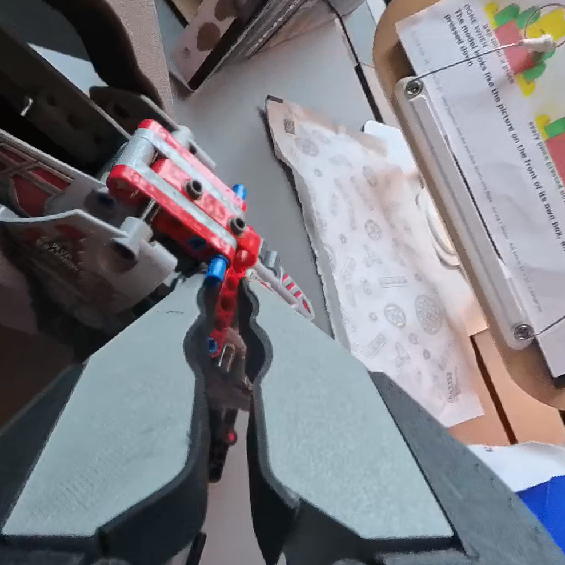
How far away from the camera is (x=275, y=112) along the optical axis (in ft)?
1.15

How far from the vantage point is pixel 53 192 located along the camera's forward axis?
111 millimetres

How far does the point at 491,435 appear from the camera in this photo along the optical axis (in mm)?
429

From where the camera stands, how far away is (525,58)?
1.192 ft

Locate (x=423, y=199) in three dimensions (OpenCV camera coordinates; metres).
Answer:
(0.136, -0.080, 0.499)

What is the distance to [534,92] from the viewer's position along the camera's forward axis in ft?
1.19

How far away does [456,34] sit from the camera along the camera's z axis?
36.8 cm

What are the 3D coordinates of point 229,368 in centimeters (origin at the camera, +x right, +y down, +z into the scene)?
(-1.8, 2.8, 14.2)

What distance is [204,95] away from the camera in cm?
30.5

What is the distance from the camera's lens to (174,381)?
0.289ft

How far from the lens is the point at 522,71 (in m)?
0.36

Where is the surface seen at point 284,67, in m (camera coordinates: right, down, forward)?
(-0.003, -0.172, 0.398)
